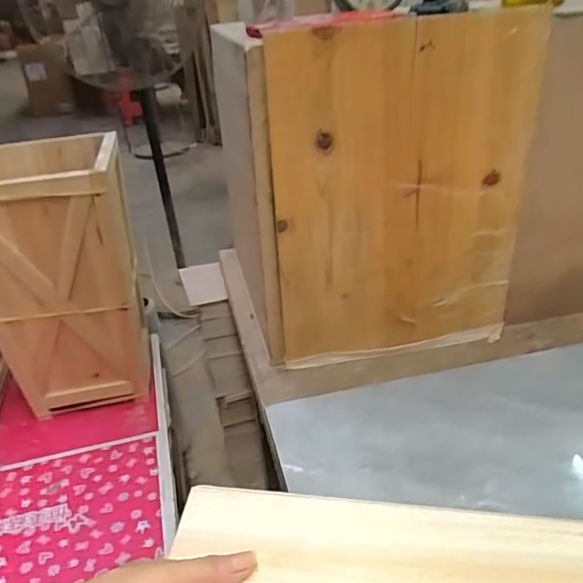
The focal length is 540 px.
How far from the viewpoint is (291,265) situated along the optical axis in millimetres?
617

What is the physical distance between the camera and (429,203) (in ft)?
1.967

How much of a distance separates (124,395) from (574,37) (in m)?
0.865

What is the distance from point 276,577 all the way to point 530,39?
538 mm

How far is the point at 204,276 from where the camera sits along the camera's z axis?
3.931 feet

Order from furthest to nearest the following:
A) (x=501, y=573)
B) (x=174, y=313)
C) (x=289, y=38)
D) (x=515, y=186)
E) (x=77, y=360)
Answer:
1. (x=174, y=313)
2. (x=77, y=360)
3. (x=515, y=186)
4. (x=289, y=38)
5. (x=501, y=573)

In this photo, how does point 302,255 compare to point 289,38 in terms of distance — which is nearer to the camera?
point 289,38

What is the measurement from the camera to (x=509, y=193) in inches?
24.17

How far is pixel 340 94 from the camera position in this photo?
525 mm

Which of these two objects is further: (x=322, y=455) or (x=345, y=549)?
(x=322, y=455)

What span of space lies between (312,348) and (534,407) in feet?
0.832

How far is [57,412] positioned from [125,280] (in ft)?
0.965

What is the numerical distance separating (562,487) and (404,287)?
0.869 ft

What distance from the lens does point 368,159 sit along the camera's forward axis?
564 mm

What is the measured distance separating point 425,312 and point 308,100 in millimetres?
297

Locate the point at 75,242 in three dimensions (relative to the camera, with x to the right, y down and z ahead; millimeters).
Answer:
(-333, -76, 837)

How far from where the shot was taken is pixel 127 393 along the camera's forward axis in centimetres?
99.7

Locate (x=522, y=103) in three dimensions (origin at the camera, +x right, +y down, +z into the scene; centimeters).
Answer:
(23.8, -19.3, 56.4)

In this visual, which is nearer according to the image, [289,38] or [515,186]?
[289,38]

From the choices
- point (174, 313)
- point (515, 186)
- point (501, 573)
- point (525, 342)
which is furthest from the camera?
point (174, 313)

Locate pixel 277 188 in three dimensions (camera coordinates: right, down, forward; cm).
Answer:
(-1.4, -10.6, 56.4)

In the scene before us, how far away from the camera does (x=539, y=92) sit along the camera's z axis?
1.856 ft

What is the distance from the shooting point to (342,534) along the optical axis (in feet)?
1.356
